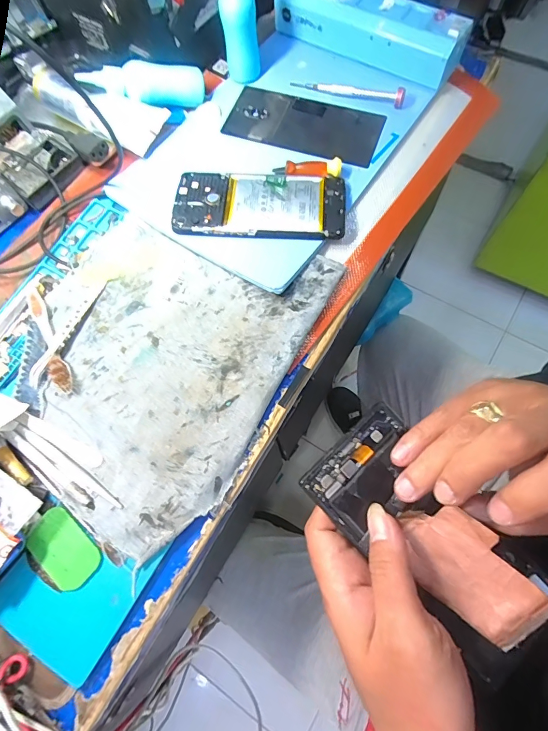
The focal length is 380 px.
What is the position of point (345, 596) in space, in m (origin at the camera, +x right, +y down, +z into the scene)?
(0.039, 0.125, 0.207)

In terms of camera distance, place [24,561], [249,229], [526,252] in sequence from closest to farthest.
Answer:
[24,561], [249,229], [526,252]

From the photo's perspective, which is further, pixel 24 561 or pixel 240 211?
pixel 240 211

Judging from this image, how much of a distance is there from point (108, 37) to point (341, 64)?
259 millimetres

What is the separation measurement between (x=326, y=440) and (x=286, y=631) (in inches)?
25.68

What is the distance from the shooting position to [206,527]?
28.8cm

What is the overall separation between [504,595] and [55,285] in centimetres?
41.2

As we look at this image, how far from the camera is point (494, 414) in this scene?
0.665 ft

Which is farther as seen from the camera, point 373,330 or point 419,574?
point 373,330

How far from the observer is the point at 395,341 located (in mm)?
578

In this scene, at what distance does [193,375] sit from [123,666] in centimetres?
21.0

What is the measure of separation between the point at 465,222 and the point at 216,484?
4.415 ft

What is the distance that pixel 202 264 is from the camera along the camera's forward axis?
0.35 meters

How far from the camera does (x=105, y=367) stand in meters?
0.33

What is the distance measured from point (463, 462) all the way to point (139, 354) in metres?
0.26

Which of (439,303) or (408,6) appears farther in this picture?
(439,303)

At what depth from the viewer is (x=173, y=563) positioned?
28.1 cm

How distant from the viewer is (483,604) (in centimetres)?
21.8

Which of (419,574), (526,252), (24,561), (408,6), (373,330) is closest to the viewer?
(419,574)

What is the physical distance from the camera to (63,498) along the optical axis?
288 mm

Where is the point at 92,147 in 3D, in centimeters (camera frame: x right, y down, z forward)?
(-17.8, -21.3, 37.5)

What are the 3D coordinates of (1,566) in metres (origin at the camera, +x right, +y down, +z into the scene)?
(-0.179, 0.132, 0.252)

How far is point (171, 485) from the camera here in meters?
0.29
